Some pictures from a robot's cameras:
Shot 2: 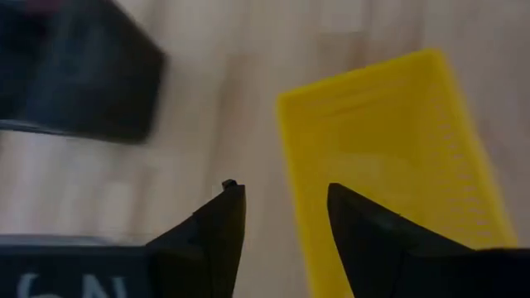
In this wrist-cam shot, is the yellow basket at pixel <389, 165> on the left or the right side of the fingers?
Pretty sure it's right.
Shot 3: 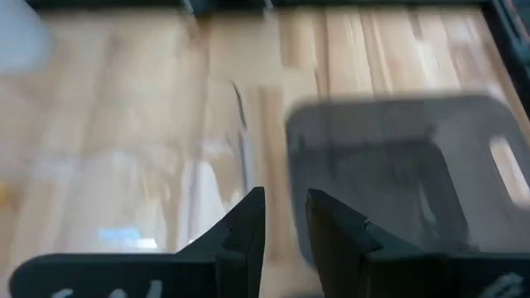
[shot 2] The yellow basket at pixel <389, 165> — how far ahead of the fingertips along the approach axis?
12.3cm more.
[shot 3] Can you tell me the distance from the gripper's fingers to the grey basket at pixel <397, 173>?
About 22.1cm straight-line.
